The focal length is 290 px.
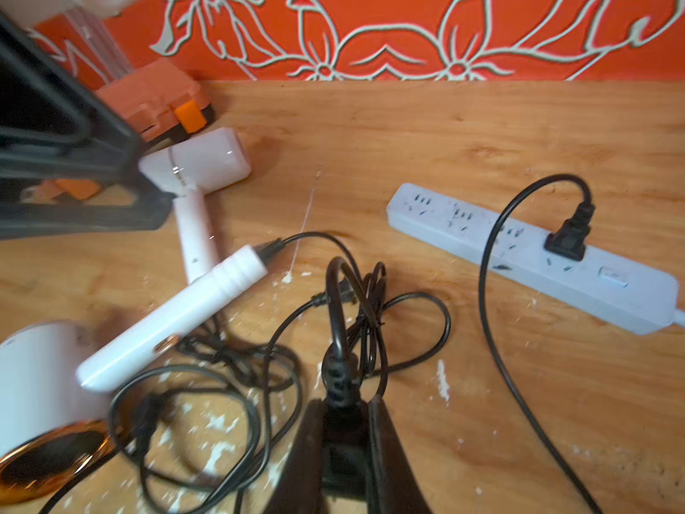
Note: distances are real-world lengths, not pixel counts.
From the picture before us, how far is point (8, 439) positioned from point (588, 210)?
0.426 m

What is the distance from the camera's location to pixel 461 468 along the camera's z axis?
0.667ft

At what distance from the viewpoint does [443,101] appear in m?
0.421

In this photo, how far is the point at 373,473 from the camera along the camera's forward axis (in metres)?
0.065

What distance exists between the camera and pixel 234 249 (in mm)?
346

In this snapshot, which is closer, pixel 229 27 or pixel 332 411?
pixel 332 411

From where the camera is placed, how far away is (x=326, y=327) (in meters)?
0.274

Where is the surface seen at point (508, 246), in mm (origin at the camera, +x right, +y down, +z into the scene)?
(147, -9, 252)

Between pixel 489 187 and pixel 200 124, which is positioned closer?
pixel 489 187

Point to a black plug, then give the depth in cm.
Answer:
(338, 378), 9.1 cm

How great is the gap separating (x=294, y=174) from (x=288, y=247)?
0.117 metres

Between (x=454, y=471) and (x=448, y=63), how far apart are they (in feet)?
1.675

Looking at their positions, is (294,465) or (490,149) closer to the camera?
(294,465)

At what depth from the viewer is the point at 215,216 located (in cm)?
38.2

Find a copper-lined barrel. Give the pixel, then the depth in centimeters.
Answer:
(33, 414), 20.8 centimeters

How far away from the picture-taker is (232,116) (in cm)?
50.5

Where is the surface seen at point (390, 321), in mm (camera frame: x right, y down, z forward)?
(44, 55, 267)

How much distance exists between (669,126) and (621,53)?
13.3cm

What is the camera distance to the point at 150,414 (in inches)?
9.38
